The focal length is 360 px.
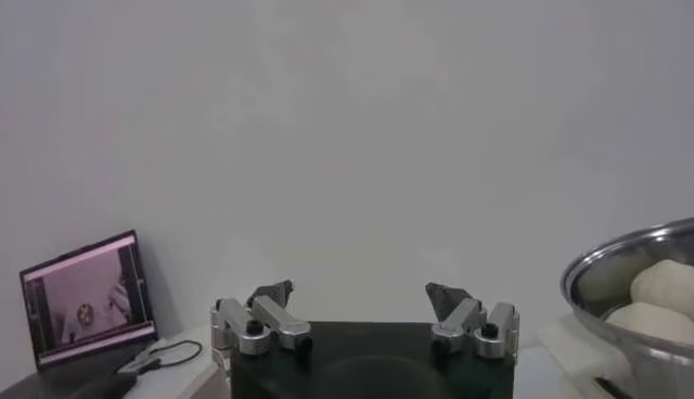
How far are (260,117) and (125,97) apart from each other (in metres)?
0.33

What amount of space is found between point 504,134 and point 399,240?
0.873ft

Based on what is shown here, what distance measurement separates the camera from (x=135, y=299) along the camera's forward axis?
762 millimetres

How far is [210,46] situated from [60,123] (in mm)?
426

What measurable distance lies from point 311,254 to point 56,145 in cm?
67.4

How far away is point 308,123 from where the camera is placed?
70.4 cm

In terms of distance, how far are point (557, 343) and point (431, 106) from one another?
0.45 meters

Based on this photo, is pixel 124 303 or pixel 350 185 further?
pixel 124 303

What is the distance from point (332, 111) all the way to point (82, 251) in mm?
649

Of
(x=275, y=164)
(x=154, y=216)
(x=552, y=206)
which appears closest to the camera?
(x=552, y=206)

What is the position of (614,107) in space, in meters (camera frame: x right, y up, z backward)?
(0.434, 0.152, -0.577)

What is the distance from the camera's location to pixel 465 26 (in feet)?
2.05

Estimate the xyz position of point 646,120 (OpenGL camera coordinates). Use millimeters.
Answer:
(479, 128, -567)

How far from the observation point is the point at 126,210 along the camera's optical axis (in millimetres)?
809

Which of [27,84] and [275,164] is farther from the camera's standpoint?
[27,84]

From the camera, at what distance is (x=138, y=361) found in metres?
0.64

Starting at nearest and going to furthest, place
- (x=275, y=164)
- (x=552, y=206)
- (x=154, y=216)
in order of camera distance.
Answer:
1. (x=552, y=206)
2. (x=275, y=164)
3. (x=154, y=216)

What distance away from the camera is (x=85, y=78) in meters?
0.81

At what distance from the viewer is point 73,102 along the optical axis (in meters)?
0.82

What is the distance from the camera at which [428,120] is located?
65.2cm

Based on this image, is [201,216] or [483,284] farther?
[201,216]

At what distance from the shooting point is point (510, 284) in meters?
0.65

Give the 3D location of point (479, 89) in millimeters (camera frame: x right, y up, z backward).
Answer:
(231, 196, -627)
